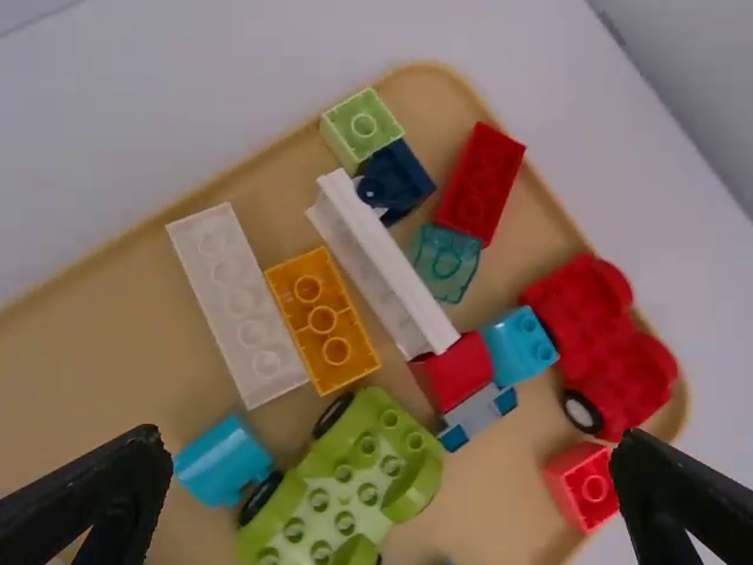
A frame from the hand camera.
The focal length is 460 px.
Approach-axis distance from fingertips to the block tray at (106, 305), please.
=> 4.9 inches
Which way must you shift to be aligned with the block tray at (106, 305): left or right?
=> left
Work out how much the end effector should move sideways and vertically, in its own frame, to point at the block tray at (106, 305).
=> left 5.4 inches, down 1.3 inches
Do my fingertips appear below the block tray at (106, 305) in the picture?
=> yes
